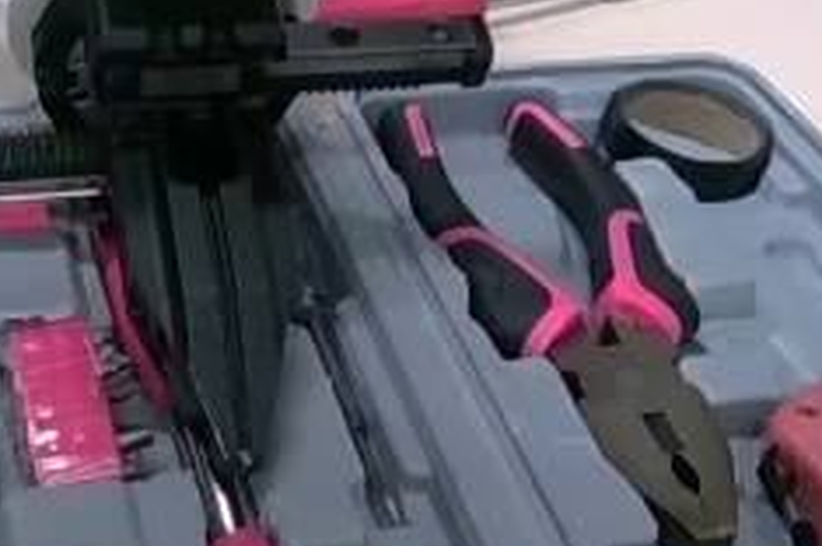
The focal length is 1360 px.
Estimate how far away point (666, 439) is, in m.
0.26
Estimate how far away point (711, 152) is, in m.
0.35
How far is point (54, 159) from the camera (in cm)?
28.6
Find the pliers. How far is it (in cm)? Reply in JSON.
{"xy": [613, 348], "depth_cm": 28.4}
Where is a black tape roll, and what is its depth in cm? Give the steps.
Location: (715, 145)
Opposite edges: (613, 101), (764, 174)
Span in the image = √((764 − 613)² + (174 − 101)²) = 168 px
Physical span ≈ 4.3 cm
Distance from the camera = focal length × physical span ÷ span in the image = 1360 × 4.3 ÷ 168 = 34.8 cm
